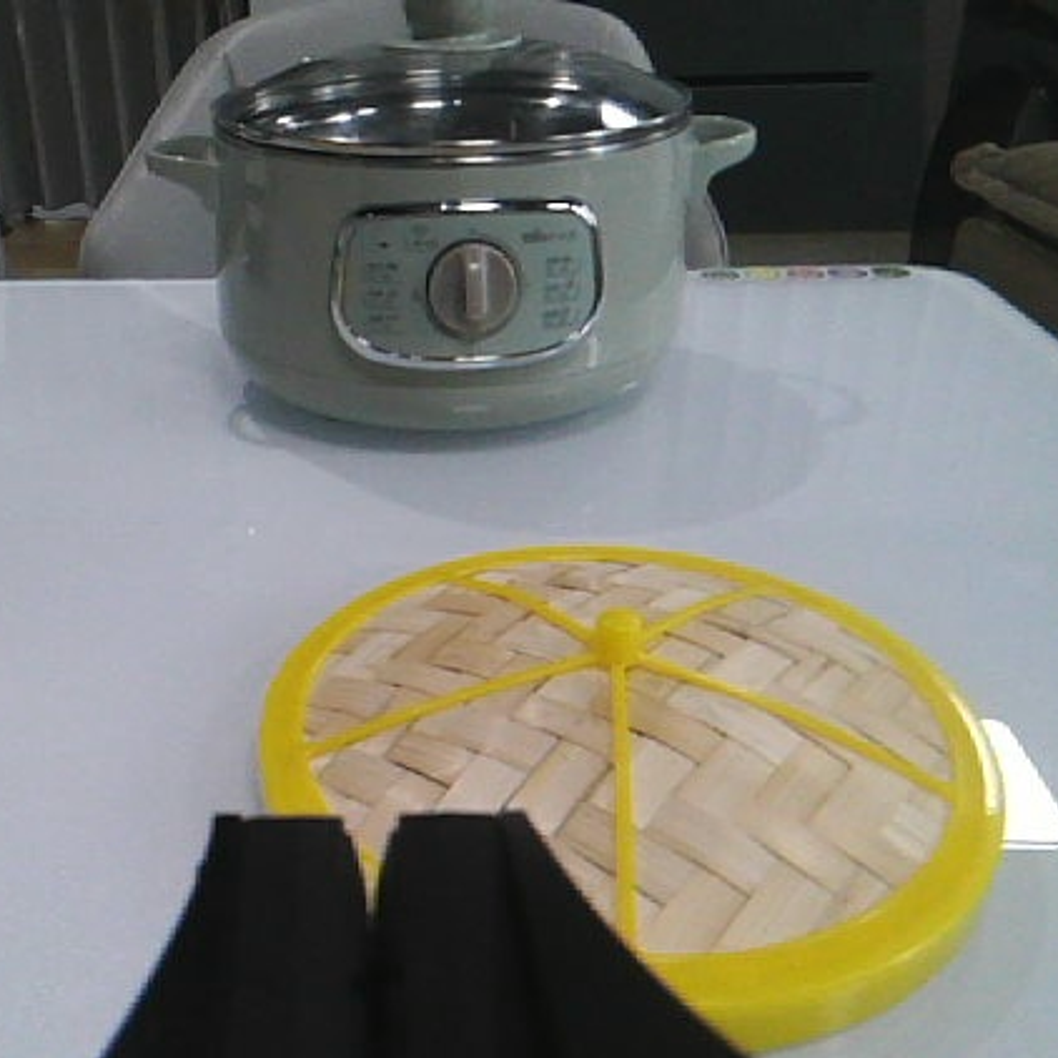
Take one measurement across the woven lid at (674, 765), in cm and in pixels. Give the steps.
True span ≈ 21.3 cm
Edge pixels: (348, 608), (971, 909)
Span in the image = √((971 - 348)² + (909 - 608)²) = 692 px
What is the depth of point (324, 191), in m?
0.54
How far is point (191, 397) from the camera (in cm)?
66.8
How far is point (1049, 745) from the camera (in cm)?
39.4
